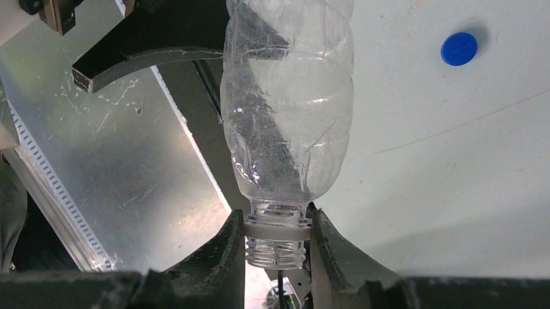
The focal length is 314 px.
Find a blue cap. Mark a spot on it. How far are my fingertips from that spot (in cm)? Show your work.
Where the fingertips would meet: at (280, 212), depth ≈ 14.9 cm
Blue cap: at (458, 48), depth ≈ 29.4 cm
Ahead = object depth - fingertip depth = 29.4 - 14.9 = 14.5 cm
Right of the fingertips ≈ 16.9 cm
Down from the fingertips ≈ -13.7 cm
Distance = √(ahead² + right² + down²) = √(14.5² + 16.9² + (-13.7)²) = 26.1 cm
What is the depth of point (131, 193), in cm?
54.0
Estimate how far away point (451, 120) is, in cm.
32.6
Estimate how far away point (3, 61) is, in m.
0.54
